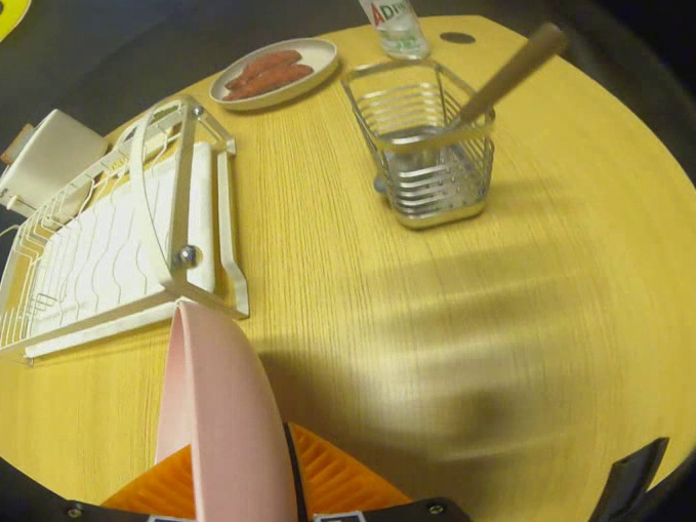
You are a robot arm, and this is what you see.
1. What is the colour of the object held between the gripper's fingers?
Light pink
2. What's the z-distance of the wooden table at <515, 326> from the camera? Report lengths in cm.
Roughly 19.8 centimeters
3. Estimate the true distance between the wooden table at <515, 326> and the spot at pixel <110, 339>. Report lengths in cm.
Roughly 37.1 centimeters
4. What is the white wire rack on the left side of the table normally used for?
It is normally used for holding washed dishes while they drain and dry.
5. Please tell me whether the spot at pixel <230, 200> or the spot at pixel <487, 422> is farther from the camera.
The spot at pixel <230, 200>
6. How much distance separates the camera from the spot at pixel <110, 339>? Report lengths in cm.
Roughly 27.9 centimeters
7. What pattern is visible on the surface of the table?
The table surface has a fine, streaked wood-grain pattern.
